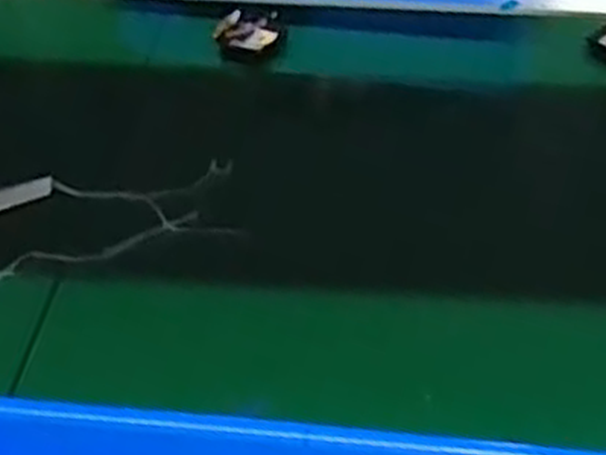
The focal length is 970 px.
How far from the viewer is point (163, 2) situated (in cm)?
73.8

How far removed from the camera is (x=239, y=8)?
0.722 meters

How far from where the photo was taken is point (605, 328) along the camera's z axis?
0.538m

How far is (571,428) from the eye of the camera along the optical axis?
53.6cm
